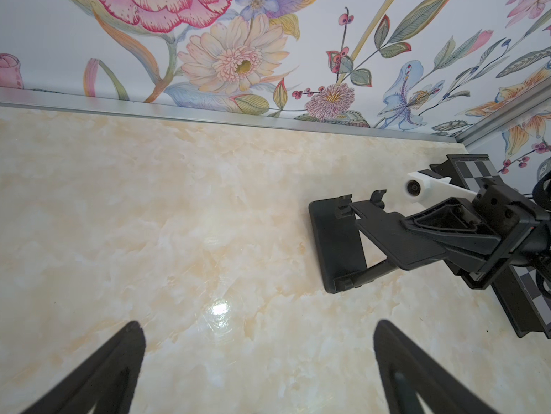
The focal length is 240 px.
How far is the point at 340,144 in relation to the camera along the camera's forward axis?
441 mm

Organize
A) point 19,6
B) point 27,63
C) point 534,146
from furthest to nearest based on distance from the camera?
point 534,146, point 27,63, point 19,6

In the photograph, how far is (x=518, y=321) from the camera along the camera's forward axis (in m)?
0.44

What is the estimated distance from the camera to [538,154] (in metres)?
0.57

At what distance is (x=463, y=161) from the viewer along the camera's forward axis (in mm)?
521

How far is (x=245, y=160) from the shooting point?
340mm

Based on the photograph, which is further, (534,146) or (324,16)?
(534,146)

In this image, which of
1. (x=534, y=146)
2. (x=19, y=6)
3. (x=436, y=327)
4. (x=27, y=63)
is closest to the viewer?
(x=19, y=6)

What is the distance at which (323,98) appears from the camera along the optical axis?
41.5 centimetres

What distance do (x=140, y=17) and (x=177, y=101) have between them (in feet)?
0.37

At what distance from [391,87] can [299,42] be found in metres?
0.21

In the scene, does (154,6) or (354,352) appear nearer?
(154,6)

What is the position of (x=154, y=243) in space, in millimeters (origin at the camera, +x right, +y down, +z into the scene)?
(-132, 37, 253)

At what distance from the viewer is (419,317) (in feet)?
1.21

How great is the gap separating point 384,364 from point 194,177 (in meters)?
0.27

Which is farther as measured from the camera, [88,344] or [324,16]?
[324,16]

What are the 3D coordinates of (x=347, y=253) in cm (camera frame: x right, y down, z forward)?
(9.8, 5.9, 34.0)

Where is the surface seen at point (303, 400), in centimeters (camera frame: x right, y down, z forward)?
(2.8, 19.0, 26.0)

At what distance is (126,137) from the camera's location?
0.28 meters

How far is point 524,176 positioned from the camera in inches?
23.20

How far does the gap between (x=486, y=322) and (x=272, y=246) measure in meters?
0.39

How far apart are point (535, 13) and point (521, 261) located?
37.0 cm

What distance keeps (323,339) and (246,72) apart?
1.111 ft
